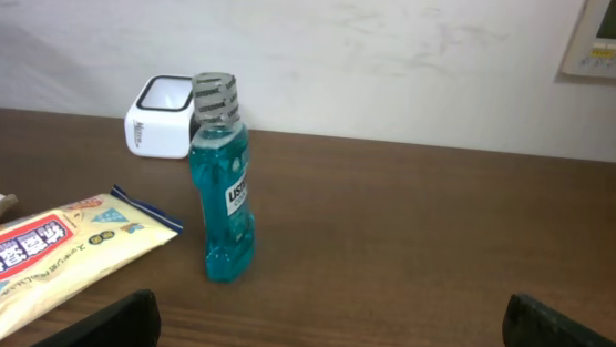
Prompt: The snack packet at column 53, row 251 should sit in the middle of the final image. Trimming is not allowed, only adding canvas: which side, left or right?
Response: Left.

Prompt: If the aim is to nudge the snack packet at column 53, row 251 so it ends up further from the blue mouthwash bottle at column 218, row 156, should the gripper contact the snack packet at column 53, row 251 on its left or right side from the camera's perspective?
Response: Right.

